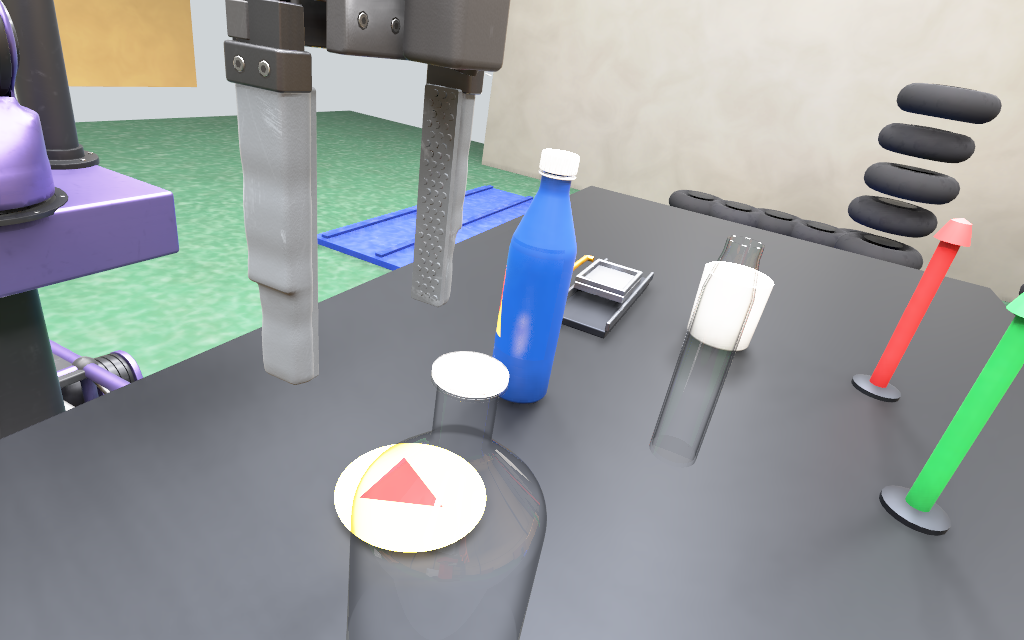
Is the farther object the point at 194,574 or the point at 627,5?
the point at 627,5

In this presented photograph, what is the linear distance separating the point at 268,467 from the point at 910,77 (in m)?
4.799

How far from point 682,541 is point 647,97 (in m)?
4.748

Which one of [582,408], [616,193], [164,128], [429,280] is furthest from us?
[164,128]

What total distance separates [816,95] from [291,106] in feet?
15.767

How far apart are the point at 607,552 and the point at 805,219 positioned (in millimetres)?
4686

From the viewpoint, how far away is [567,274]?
0.469 metres

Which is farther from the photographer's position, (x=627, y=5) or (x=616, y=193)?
(x=627, y=5)

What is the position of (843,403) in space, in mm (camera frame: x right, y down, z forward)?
(356, 90, 612)

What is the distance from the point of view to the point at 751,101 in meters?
4.300

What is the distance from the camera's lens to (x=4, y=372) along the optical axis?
2.145 ft

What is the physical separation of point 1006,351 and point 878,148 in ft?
14.681

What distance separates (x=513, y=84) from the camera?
506.7cm

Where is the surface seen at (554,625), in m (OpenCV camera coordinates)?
(0.024, 0.174, 0.325)

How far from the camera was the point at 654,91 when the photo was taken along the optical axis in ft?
15.009

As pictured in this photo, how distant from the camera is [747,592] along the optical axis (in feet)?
1.204

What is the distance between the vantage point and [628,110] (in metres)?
4.711

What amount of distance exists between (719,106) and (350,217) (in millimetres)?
2937

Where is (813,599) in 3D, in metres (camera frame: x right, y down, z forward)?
(0.196, 0.182, 0.370)

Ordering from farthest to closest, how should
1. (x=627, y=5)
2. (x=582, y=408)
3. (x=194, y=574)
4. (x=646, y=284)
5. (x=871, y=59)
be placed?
(x=627, y=5) > (x=871, y=59) > (x=646, y=284) > (x=582, y=408) > (x=194, y=574)

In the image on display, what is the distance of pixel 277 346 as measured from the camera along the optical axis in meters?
0.197

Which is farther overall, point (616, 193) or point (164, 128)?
point (164, 128)

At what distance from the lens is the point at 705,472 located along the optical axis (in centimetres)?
47.0
